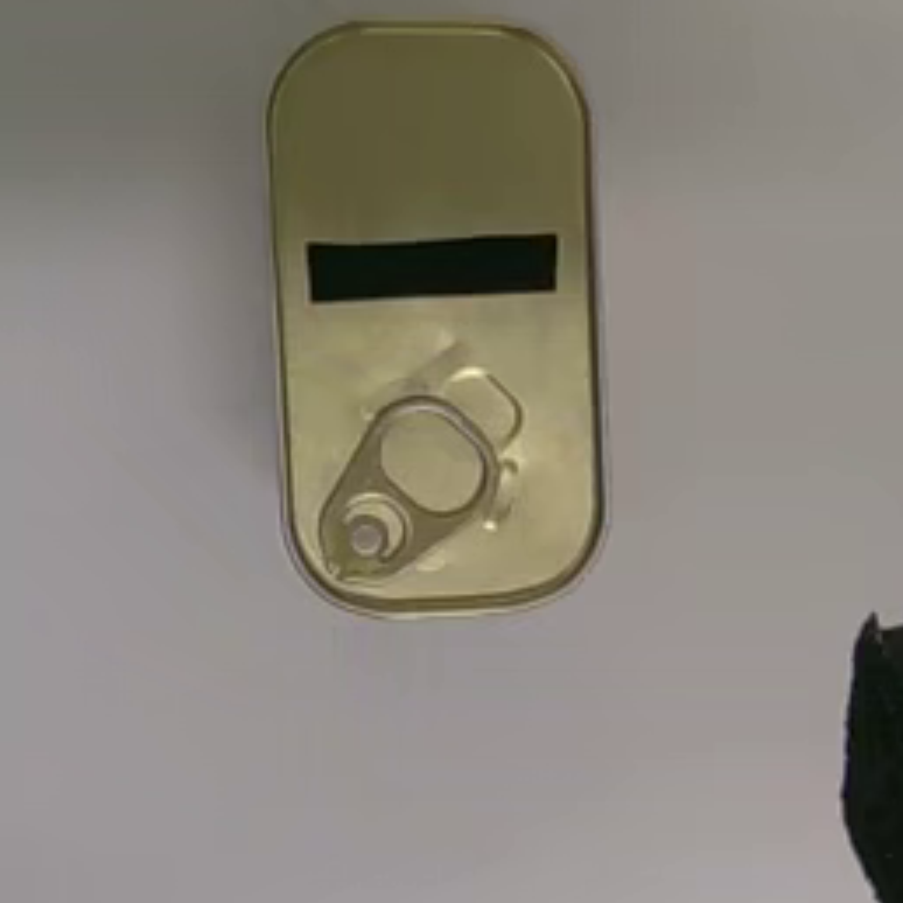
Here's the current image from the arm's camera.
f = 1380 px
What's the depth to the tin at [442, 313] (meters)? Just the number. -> 0.24
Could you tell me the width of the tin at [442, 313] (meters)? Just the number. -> 0.06
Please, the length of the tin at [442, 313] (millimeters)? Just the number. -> 100
